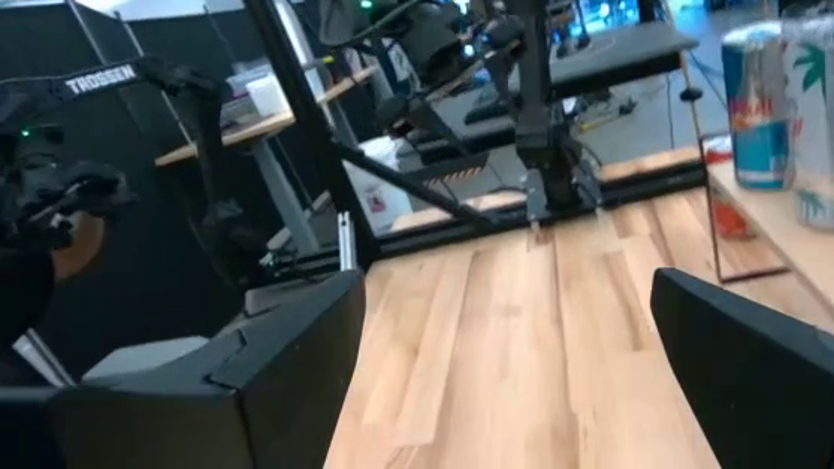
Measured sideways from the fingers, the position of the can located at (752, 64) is 21.2cm right.
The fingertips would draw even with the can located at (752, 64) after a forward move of 29.4cm.
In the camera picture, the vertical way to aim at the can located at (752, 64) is up.
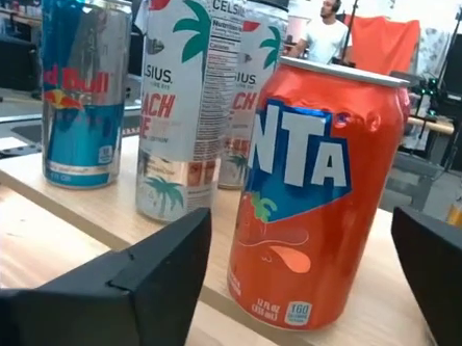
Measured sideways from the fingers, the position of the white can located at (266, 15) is 1.6cm left.
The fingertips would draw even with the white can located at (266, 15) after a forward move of 18.2cm.
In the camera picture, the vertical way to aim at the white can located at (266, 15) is up.
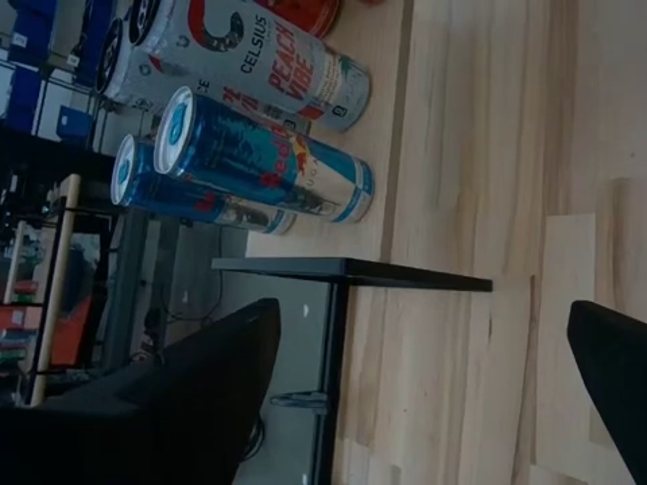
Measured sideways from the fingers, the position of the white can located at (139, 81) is 17.9cm left.
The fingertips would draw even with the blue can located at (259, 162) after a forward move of 15.6cm.
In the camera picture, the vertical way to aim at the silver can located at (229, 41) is up.
